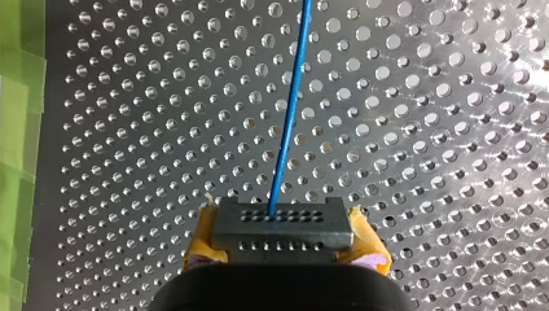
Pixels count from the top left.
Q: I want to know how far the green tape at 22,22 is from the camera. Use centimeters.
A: 30.4 centimetres
